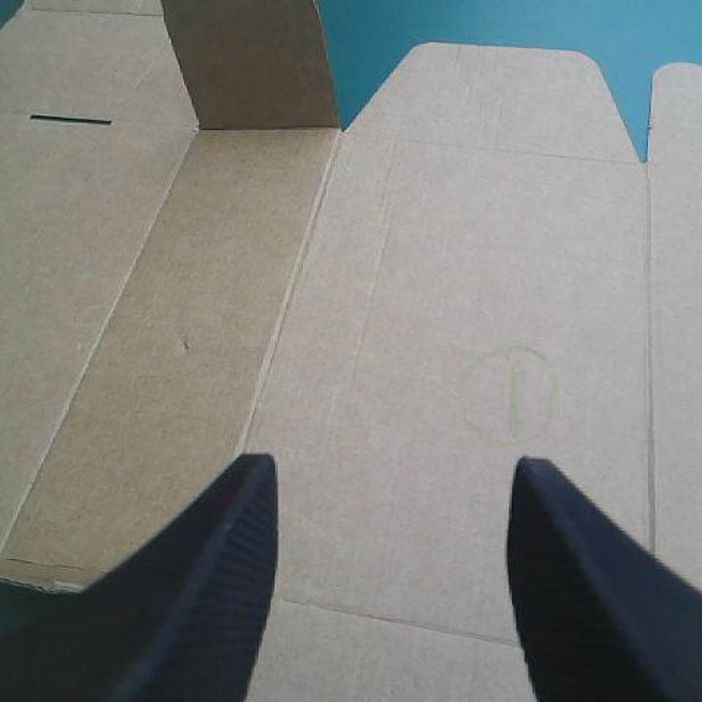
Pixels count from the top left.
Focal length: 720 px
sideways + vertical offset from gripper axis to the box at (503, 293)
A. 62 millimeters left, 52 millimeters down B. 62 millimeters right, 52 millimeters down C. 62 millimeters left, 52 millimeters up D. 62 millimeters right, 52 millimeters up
B

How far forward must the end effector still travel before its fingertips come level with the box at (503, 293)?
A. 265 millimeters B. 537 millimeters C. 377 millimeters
A

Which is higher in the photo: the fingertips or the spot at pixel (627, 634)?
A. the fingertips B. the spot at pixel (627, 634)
A

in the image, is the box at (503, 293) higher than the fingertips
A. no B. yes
B

